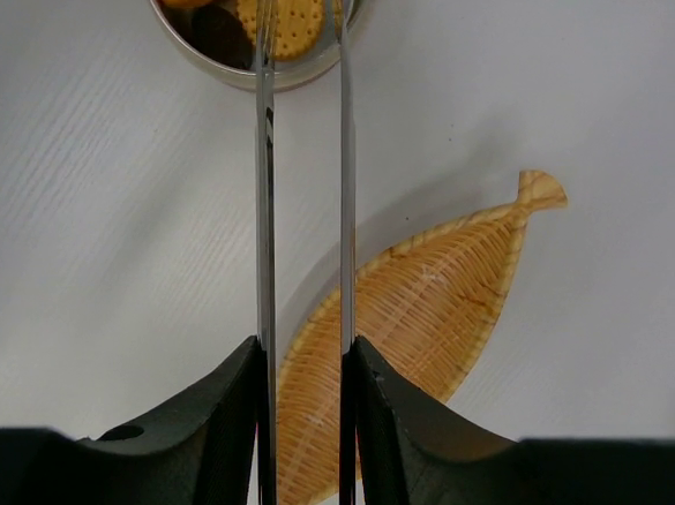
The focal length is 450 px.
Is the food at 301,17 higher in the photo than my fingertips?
Yes.
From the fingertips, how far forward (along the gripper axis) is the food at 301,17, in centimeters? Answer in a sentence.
In the pointing direction, the distance still to close between the jaws and the food at 301,17 is 17.5 cm.
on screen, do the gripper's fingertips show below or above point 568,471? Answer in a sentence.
The gripper's fingertips appear above point 568,471 in the image.
